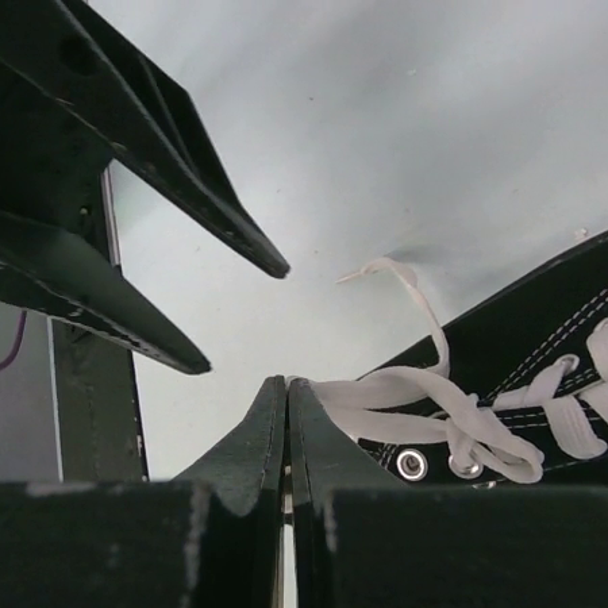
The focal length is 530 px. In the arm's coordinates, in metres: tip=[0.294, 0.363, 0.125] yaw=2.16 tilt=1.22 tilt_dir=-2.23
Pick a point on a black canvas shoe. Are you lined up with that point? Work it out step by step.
Black canvas shoe: at (585, 365)
Going straight down, the gripper lands at: (359, 395)
Gap right in the picture ≈ 0.064 m
Gap up in the picture ≈ 0.007 m
Picture right, in the arm's axes = (cos(yaw), sin(yaw)) = (cos(2.16), sin(2.16)) = (-0.556, 0.831)
Picture up, in the arm's axes = (-sin(yaw), cos(yaw)) = (-0.831, -0.556)
Move = gap right × picture right + gap up × picture up = 0.064 × (-0.556, 0.831) + 0.007 × (-0.831, -0.556) = (-0.041, 0.049) m
Target = tip + move = (0.294, 0.363) + (-0.041, 0.049) = (0.253, 0.412) m
Distance to move = √((-0.041)² + 0.049²) = 0.064 m
Lined up (within 0.02 m)? 0.064 ≥ 0.02, so no
